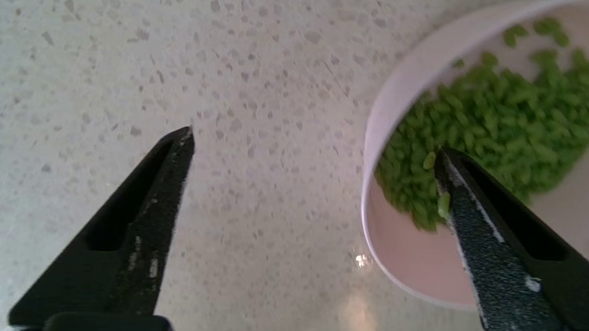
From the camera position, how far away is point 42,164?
14.3 centimetres

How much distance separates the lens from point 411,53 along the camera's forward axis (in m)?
0.139

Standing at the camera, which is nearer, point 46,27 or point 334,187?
point 46,27

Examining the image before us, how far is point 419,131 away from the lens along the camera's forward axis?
15.3 cm

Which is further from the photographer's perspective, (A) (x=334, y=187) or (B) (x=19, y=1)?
(A) (x=334, y=187)

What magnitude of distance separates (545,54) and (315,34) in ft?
0.289

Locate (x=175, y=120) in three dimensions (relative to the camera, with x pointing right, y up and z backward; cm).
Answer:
(-4.6, 1.7, -14.1)

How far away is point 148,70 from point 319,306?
0.153m

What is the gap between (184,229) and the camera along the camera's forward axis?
170mm

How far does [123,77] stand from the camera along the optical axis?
0.130 metres

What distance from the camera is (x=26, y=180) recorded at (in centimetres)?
14.6

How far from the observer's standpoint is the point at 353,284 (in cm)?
20.6

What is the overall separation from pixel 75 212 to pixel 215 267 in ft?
0.227

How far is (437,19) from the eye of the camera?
5.37 inches

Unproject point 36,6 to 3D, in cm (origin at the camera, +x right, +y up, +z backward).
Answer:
(-8.2, 5.1, -11.5)

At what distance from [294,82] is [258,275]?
10.4cm

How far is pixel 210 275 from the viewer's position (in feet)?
0.615

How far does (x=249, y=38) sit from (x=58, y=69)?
0.220 feet

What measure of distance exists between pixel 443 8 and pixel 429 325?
0.617 ft

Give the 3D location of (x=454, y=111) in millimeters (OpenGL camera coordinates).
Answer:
(63, 22, -150)

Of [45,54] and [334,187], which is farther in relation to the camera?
[334,187]
